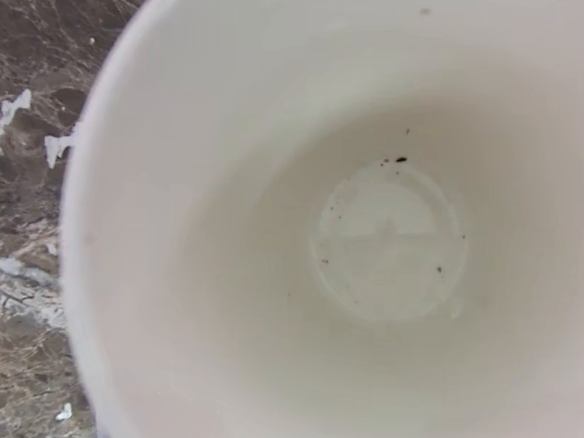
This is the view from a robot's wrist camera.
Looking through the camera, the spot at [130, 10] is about 201 millimeters away.
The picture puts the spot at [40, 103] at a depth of 207 millimeters.
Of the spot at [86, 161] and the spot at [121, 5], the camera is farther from the spot at [121, 5].
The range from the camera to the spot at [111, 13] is 202 millimeters.
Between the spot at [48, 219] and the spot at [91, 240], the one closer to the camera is the spot at [91, 240].
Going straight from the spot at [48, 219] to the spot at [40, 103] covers 42 millimeters.
